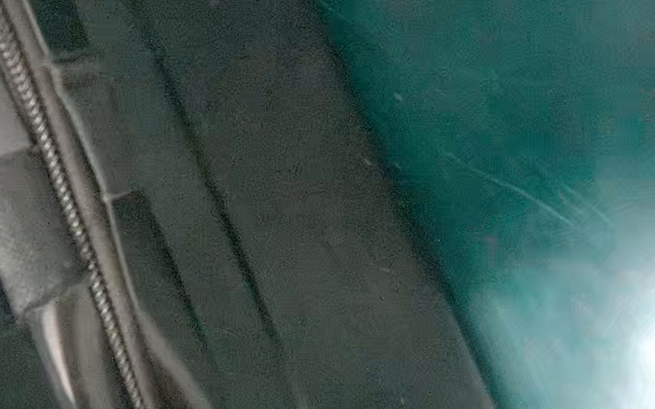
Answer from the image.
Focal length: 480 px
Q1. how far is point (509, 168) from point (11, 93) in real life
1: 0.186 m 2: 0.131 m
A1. 2: 0.131 m

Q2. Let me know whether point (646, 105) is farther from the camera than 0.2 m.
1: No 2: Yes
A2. 1: No

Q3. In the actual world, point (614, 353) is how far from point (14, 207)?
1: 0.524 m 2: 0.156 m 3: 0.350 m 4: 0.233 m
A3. 2: 0.156 m

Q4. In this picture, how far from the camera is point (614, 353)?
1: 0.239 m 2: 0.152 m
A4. 2: 0.152 m

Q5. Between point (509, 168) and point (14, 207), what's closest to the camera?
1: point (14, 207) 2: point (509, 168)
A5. 1: point (14, 207)

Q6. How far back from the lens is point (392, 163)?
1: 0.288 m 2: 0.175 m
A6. 2: 0.175 m

